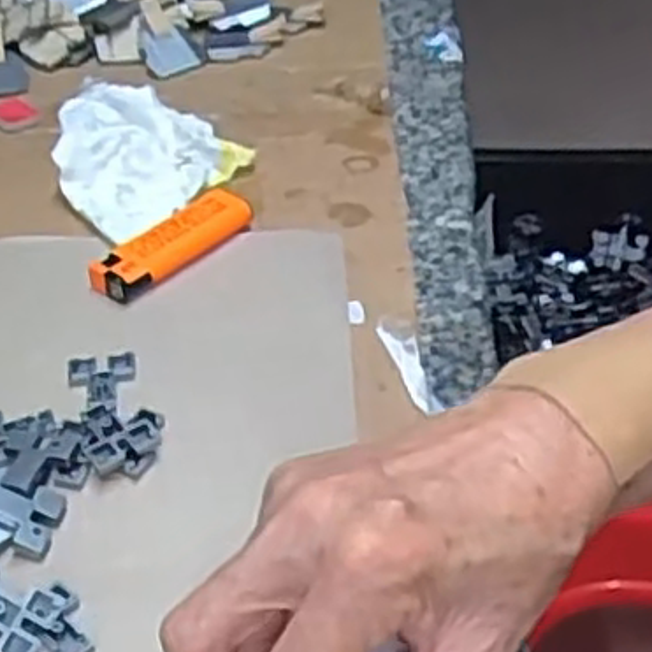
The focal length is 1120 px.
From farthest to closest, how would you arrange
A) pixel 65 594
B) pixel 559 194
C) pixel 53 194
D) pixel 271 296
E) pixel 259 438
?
pixel 559 194 > pixel 53 194 > pixel 271 296 > pixel 259 438 > pixel 65 594

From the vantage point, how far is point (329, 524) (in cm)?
28.6

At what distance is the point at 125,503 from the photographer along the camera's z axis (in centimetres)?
39.4

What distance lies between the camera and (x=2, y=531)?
0.373 metres

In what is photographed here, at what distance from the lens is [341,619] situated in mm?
275

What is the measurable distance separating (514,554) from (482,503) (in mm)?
16

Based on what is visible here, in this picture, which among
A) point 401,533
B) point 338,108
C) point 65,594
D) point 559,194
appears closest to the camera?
point 401,533

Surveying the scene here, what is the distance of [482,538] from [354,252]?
0.236 meters

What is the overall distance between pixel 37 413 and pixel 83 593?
8.9 centimetres

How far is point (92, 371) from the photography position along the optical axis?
0.439 metres

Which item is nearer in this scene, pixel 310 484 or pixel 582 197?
pixel 310 484

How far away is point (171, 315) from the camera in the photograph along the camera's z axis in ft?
1.537

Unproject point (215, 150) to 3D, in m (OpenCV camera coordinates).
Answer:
(-0.054, -0.083, 0.552)

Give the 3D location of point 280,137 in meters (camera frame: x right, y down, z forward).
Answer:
(-0.024, -0.094, 0.588)

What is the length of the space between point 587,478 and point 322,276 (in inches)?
8.04

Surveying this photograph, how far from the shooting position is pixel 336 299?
48.5 cm

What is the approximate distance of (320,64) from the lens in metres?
0.657

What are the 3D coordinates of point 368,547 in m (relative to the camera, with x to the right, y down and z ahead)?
(0.011, 0.055, 0.278)

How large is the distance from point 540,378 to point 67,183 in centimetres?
28.0

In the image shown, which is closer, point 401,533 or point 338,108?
point 401,533

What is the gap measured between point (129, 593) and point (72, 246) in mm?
195

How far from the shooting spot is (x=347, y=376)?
448mm
